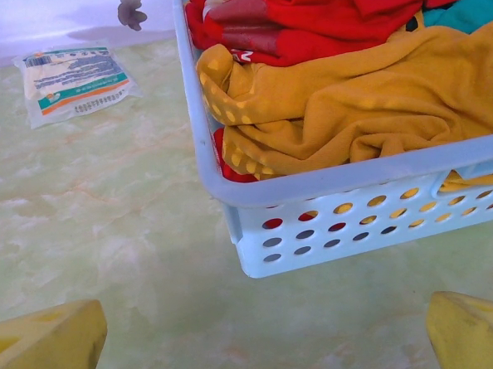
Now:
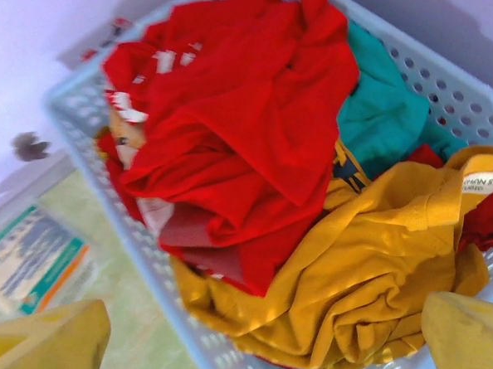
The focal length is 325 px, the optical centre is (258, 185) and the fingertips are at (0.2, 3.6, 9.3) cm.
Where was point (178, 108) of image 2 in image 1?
out of view
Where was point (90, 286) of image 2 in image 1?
[108, 106]
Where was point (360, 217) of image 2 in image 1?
[429, 56]
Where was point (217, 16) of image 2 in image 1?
out of view
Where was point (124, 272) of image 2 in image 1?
[147, 107]
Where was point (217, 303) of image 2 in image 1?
[232, 82]
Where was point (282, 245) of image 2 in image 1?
[329, 47]
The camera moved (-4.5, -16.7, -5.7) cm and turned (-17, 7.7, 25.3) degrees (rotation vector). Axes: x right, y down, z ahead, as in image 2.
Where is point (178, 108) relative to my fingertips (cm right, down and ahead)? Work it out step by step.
Same point in image 1: out of view, so can't triangulate
Depth by eye ≈ 21.4 cm
Right of the camera = (x − centre x) × depth / focal length = (178 − 258) × 21.4 / 325 = -5.3 cm
Down from the camera = (y − centre y) × depth / focal length = (108 − 185) × 21.4 / 325 = -5.1 cm
From the fingertips = (right, down, depth) − fingertips = (-5.3, -5.1, 21.4) − (0.2, 3.6, 9.3) = (-5.5, -8.7, 12.1) cm
Between the fingers? no
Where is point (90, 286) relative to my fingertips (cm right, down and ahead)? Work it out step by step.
Same point in image 1: (108, 106)
Lens distortion: small
Corrected for the turn = (108, 106) rotated by (17, -7.7, -25.3) degrees = (-13, 85)
Parallax in y = 85 − 286 = -201 px
Pixels from centre = 85 − 185 = -100 px
Depth = (focal length × move down − pixels from centre × move ahead) / parallax = (325 × (-16.7) − (-100) × (-5.7)) / (-201) = (-5427.5 − 570) / (-201) = -5997.5 / (-201) = 29.8 cm
Right of the camera ≈ -15.6 cm
Down from the camera ≈ 9.4 cm
From the fingertips = (right, down, depth) − fingertips = (-15.6, 9.4, 29.8) − (0.2, 3.6, 9.3) = (-15.8, 5.8, 20.5) cm
Between the fingers? no
